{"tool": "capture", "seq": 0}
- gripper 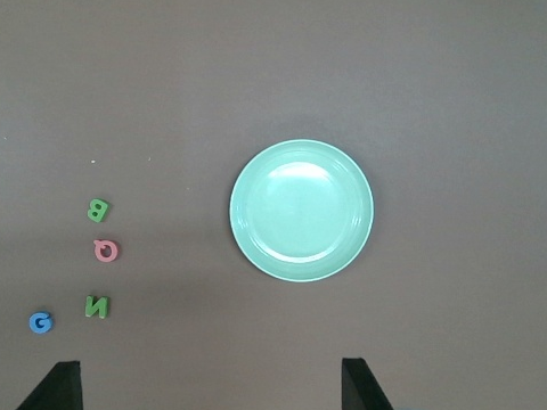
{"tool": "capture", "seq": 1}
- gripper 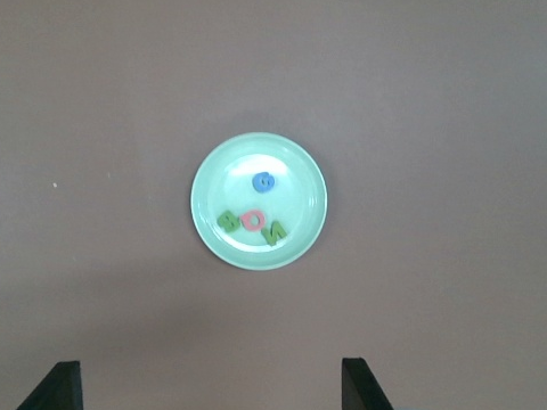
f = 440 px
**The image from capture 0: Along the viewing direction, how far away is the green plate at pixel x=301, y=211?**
The scene depth at the green plate at pixel x=301, y=211 is 631 millimetres.

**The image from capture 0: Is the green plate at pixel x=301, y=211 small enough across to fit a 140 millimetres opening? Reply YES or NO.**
NO

